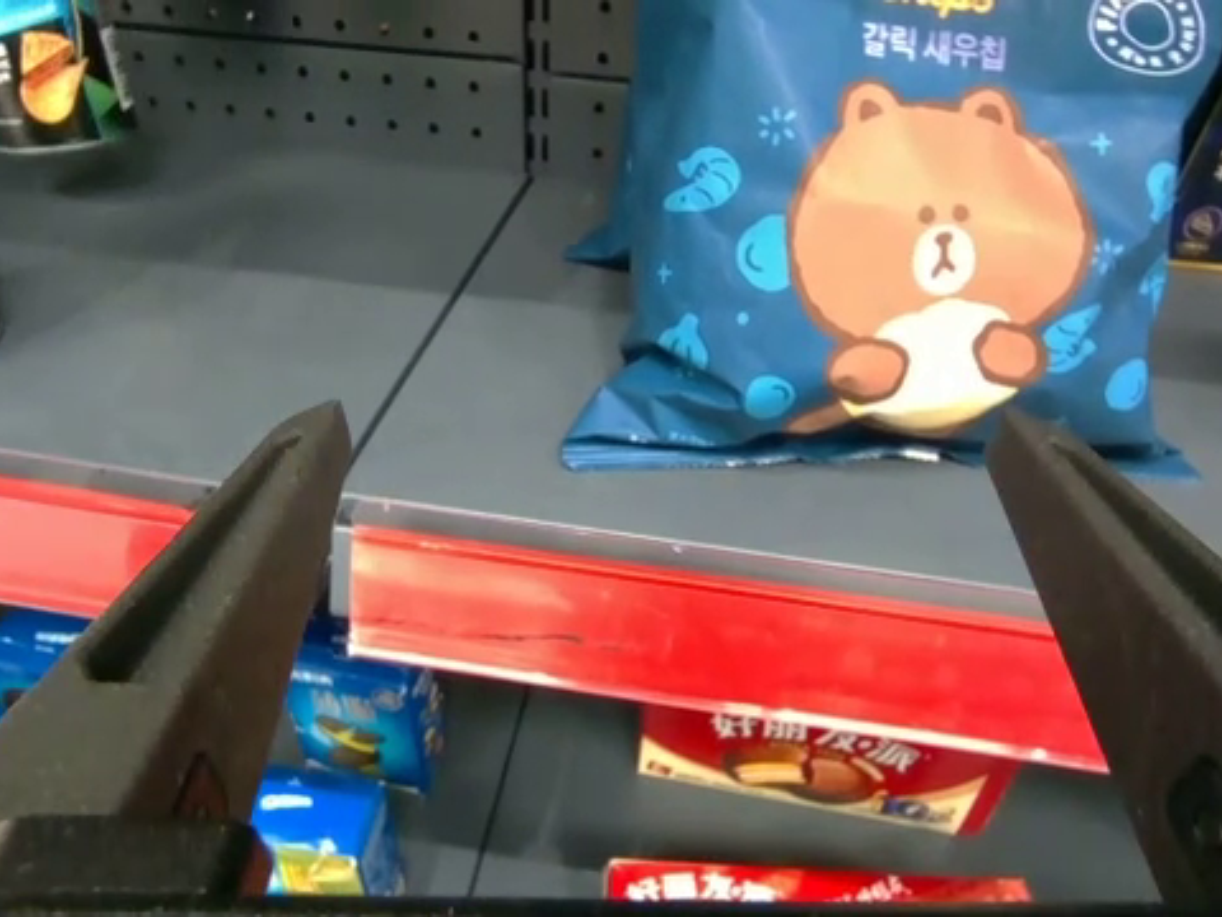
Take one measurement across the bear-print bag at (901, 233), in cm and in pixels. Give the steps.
Actual size ≈ 20.4 cm
Edge pixels: (596, 231), (1164, 236)
Apparent size = √((1164 - 596)² + (236 - 231)²) = 568 px
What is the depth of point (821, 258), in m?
0.212
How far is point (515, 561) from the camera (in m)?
0.229
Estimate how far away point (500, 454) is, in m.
0.252
